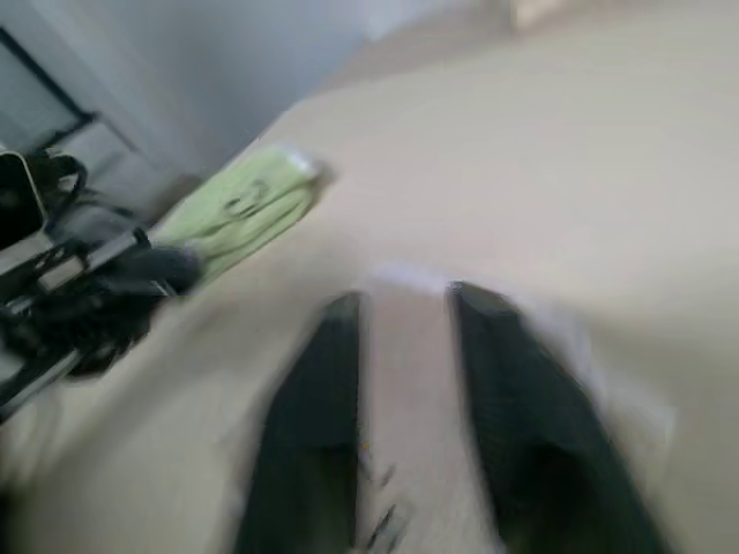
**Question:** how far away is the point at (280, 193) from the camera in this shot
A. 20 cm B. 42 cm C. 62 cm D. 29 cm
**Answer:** B

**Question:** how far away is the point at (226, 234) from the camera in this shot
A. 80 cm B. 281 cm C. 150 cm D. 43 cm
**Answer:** D

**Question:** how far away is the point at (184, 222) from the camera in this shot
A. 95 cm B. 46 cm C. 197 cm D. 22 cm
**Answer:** B

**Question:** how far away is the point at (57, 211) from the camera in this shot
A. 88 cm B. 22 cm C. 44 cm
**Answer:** B

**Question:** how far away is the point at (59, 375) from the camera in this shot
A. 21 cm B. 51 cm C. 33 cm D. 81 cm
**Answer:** A

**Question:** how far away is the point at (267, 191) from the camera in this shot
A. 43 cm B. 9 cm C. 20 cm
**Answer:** A

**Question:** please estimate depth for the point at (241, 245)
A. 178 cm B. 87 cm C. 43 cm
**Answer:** C

